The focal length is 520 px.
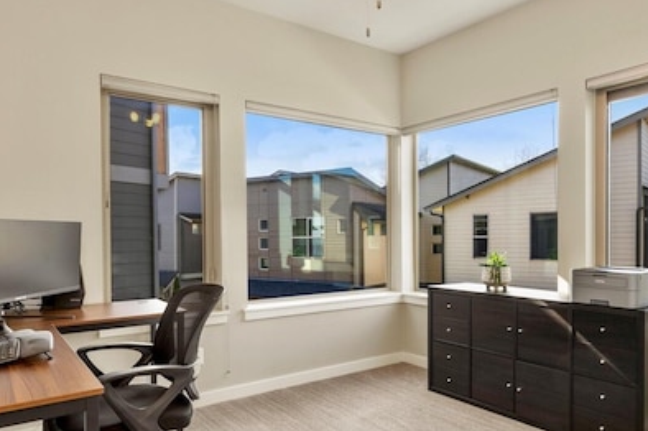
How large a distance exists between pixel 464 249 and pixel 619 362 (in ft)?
6.14

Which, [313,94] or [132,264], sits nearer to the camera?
[132,264]

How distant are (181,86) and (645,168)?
315 centimetres

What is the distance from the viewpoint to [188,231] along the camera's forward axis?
12.9 ft

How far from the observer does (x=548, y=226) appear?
369 cm

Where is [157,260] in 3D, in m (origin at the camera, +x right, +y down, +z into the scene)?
(-1.18, 0.33, 3.78)

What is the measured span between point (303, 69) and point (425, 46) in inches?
46.2

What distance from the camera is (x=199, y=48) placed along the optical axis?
12.6 ft

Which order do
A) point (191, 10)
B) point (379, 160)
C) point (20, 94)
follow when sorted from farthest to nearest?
point (379, 160) > point (191, 10) > point (20, 94)

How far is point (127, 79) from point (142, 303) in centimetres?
146

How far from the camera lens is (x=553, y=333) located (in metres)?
3.05

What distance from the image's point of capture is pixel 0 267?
2460 millimetres

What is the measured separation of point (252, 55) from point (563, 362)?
309cm

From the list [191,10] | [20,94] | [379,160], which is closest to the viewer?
[20,94]

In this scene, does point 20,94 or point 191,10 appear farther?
point 191,10

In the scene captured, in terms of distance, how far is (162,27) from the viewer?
367 centimetres

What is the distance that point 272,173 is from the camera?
14.1ft

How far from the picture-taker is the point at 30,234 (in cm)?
265

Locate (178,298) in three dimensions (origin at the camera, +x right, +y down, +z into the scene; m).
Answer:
(-0.66, 0.39, 2.42)

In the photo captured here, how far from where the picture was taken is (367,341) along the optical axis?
4582 millimetres

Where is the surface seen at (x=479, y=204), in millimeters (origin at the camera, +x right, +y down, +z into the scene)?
(1337, -87, 4334)

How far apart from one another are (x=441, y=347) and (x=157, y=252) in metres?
2.21
